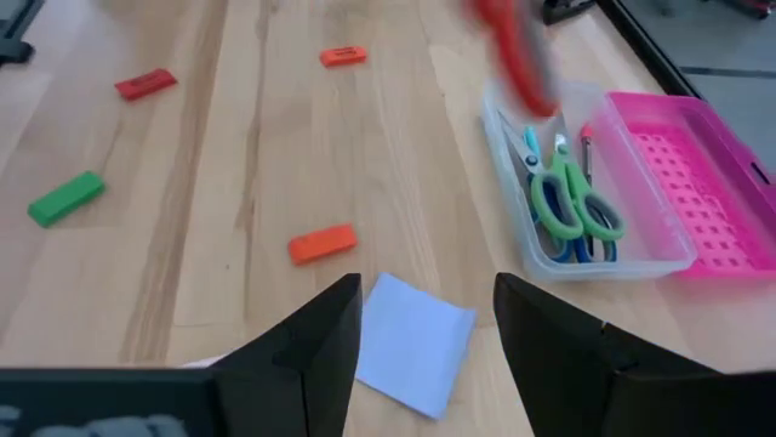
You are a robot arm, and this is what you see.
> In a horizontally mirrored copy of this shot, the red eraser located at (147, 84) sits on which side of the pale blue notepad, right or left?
Right
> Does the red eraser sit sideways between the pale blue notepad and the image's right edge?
No
